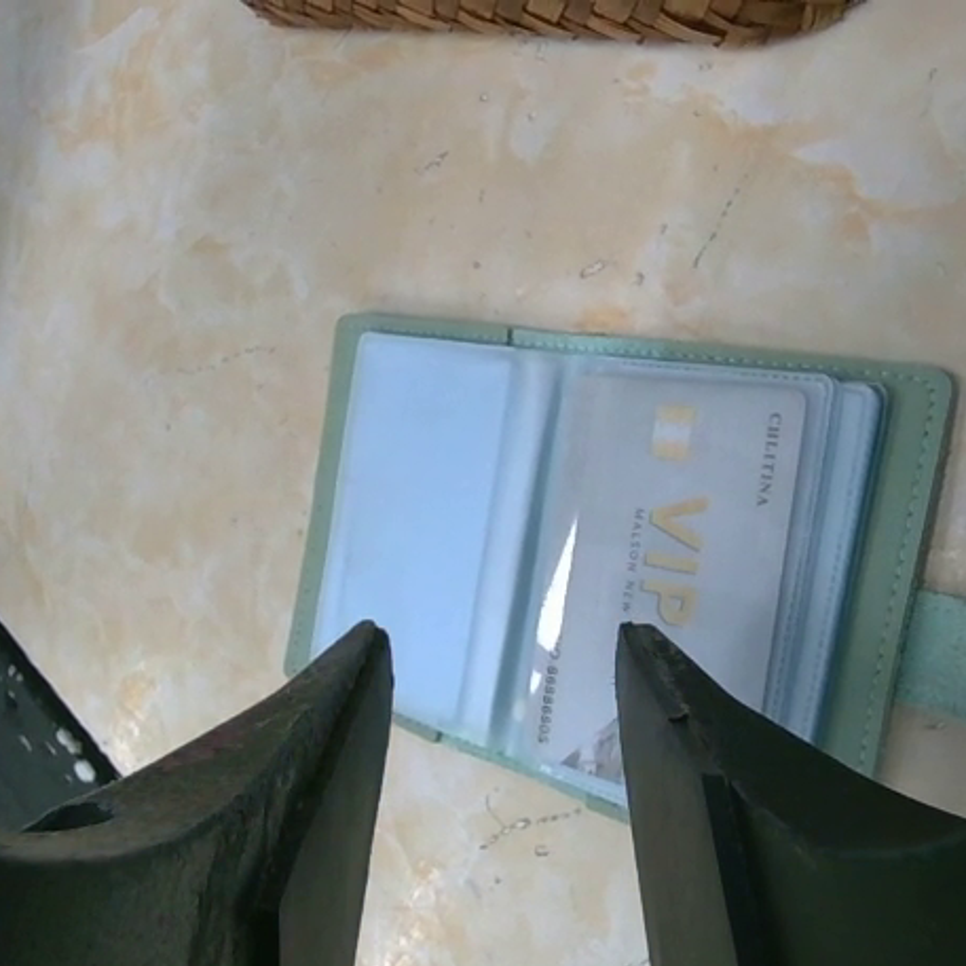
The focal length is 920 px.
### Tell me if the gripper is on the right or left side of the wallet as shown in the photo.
left

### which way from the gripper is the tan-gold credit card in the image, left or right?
right

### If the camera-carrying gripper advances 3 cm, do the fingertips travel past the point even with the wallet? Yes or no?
no

